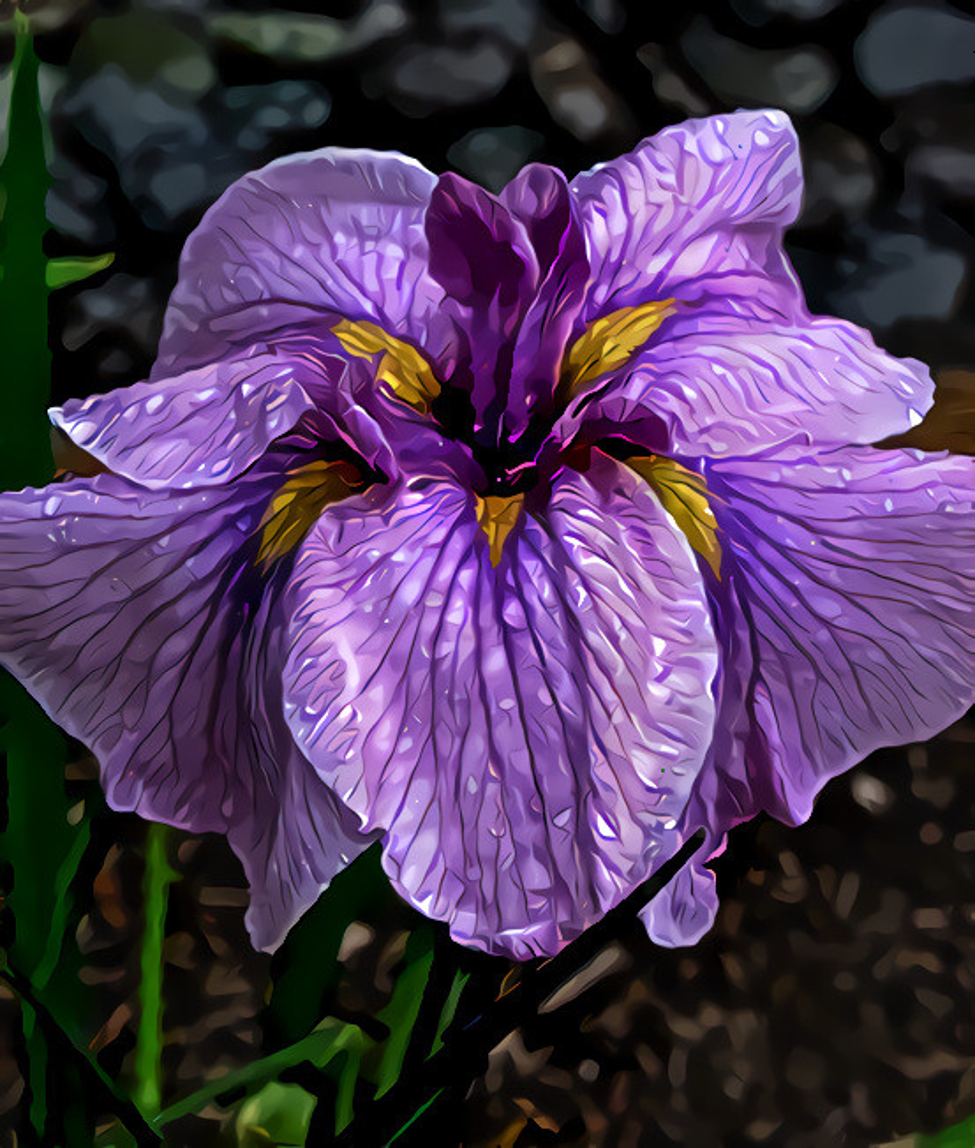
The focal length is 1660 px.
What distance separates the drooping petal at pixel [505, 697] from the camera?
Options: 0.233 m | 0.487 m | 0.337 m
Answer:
0.233 m
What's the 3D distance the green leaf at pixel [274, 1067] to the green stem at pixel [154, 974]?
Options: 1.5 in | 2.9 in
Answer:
1.5 in
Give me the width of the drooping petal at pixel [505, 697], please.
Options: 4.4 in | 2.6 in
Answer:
2.6 in
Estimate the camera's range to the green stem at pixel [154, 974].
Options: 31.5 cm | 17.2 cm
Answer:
31.5 cm
